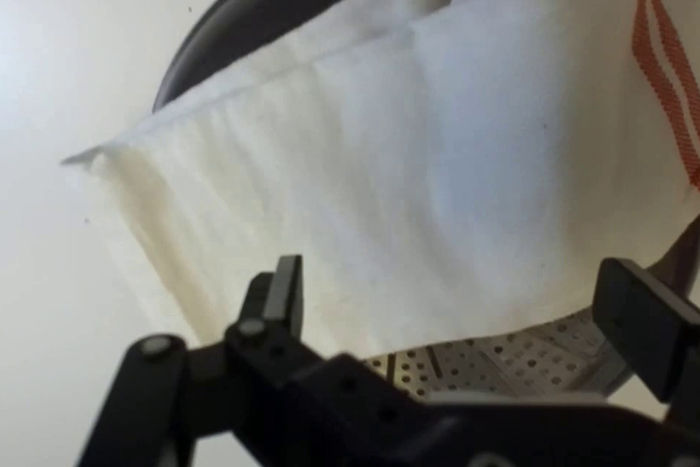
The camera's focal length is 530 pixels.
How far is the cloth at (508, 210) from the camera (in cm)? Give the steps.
Real size ≈ 13.2 cm
Endpoints: (423, 18), (557, 318)
Size in pixels = sqrt((557 - 423)^2 + (318 - 18)^2) = 329 px
Distance from the camera = focal length * real size / size in pixels = 530 * 13.2 / 329 = 21.3 cm
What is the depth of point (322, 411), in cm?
8.8
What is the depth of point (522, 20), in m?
0.181
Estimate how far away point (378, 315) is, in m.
0.256
